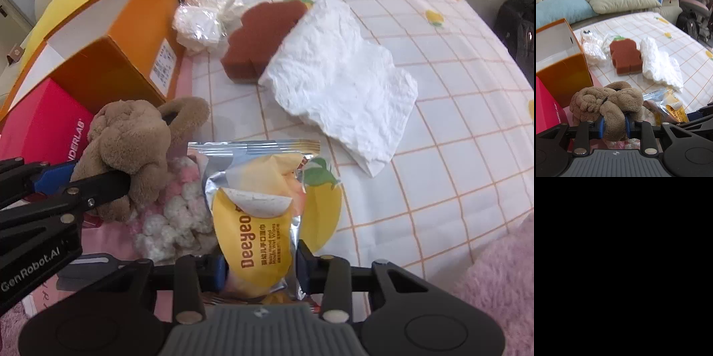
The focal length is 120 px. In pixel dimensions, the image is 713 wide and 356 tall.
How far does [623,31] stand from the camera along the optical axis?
43.8 centimetres

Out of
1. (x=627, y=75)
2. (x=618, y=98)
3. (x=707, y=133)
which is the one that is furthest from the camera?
(x=627, y=75)

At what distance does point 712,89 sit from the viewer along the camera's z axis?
29.1 cm

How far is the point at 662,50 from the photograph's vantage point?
0.38 meters

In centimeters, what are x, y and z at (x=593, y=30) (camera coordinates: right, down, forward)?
(-12.2, -23.3, 43.1)

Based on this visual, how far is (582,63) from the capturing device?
190 mm

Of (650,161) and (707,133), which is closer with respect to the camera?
(650,161)

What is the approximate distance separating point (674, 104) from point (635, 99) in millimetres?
86

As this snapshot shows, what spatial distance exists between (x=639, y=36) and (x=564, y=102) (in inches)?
13.68

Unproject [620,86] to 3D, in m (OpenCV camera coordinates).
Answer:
(-0.005, -0.003, 0.183)

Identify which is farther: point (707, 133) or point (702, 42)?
point (702, 42)

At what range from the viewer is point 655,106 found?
194 millimetres

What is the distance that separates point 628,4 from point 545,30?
454 mm

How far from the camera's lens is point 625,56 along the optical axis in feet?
0.98

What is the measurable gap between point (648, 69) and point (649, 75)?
0.01m

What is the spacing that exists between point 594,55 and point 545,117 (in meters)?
0.20

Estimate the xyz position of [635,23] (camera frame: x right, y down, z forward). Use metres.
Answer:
(0.053, -0.291, 0.481)

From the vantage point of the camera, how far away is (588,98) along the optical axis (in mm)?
165

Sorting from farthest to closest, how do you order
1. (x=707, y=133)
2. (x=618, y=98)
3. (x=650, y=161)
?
(x=618, y=98) > (x=707, y=133) > (x=650, y=161)

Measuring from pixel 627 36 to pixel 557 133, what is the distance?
16.13 inches

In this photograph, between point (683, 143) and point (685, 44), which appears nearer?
point (683, 143)

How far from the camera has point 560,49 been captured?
13.68 inches

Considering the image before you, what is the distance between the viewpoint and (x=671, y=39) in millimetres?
424
